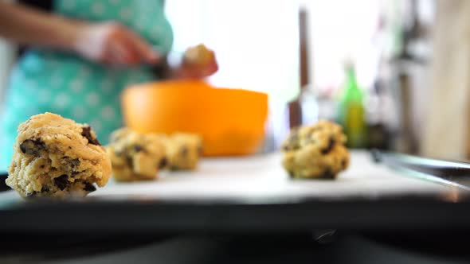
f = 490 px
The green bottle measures 3 inches across.
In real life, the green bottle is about 9 inches long.
